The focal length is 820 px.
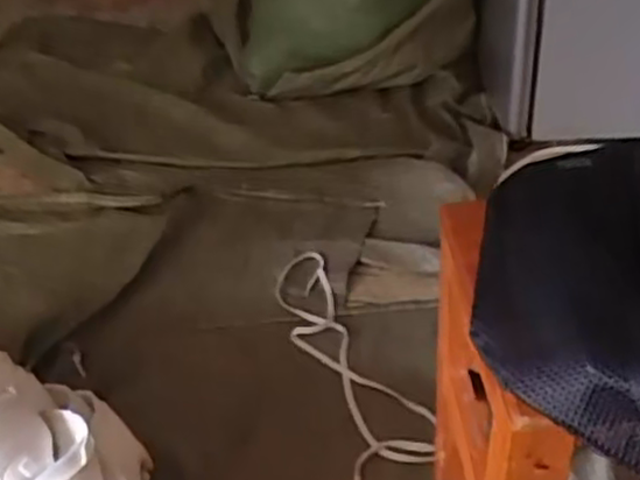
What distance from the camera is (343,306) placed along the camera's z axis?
1.256m

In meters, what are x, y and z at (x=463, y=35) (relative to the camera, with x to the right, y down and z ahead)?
(0.314, -0.449, 1.812)

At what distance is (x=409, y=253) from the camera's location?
1320mm

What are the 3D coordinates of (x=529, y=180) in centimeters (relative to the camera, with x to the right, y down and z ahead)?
(15.7, -4.5, 62.5)

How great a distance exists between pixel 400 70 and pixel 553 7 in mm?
514

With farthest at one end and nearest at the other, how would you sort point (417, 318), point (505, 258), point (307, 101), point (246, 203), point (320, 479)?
point (307, 101) → point (246, 203) → point (417, 318) → point (320, 479) → point (505, 258)

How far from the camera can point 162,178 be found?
151.1cm

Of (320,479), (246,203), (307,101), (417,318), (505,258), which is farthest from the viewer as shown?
(307,101)

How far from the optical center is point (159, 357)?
112.0 cm

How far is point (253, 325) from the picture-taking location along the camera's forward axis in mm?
1224

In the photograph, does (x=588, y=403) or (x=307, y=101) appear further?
(x=307, y=101)

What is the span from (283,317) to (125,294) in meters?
0.249

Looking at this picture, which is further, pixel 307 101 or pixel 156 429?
pixel 307 101

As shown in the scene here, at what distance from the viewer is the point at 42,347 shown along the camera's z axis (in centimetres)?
120.0

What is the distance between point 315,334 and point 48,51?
3.677 ft

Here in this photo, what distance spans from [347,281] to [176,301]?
0.905ft

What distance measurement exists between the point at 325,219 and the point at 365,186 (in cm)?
11.1

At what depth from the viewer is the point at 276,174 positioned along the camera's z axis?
1.550 meters

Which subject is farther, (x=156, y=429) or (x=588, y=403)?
(x=156, y=429)

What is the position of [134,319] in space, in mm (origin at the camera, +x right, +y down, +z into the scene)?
(-272, 117, 1185)

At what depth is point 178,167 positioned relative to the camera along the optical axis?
1559 mm

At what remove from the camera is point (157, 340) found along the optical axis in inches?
45.25

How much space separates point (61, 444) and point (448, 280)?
42.0 centimetres
